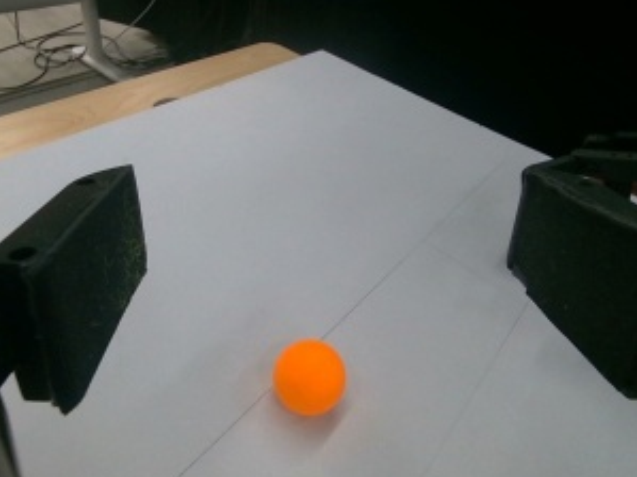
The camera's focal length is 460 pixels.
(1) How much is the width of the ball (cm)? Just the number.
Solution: 3.9
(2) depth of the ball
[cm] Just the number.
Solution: 23.9
